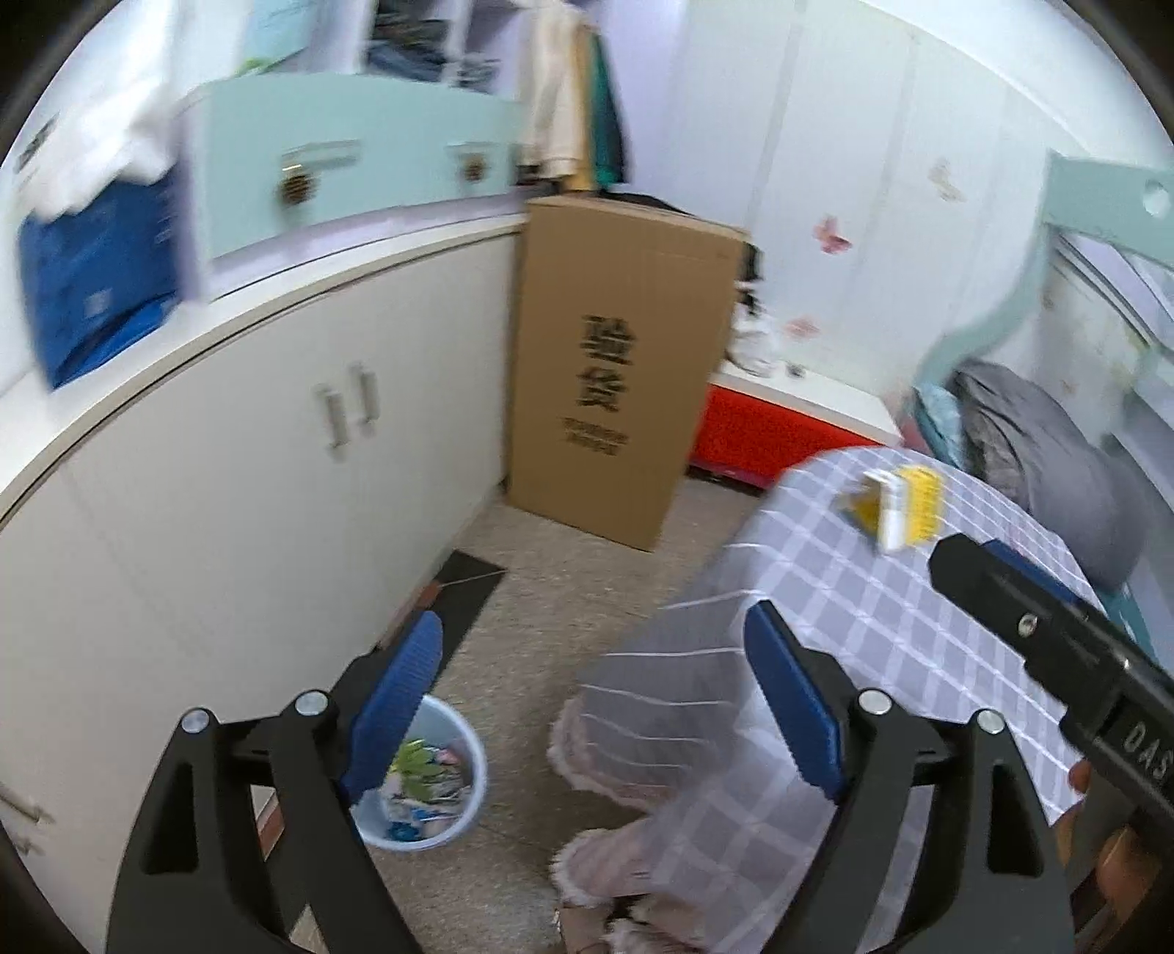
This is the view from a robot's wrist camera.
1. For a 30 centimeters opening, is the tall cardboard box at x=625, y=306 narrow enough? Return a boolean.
false
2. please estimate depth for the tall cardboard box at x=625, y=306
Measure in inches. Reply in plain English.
In this image, the depth of the tall cardboard box at x=625, y=306 is roughly 33.1 inches.
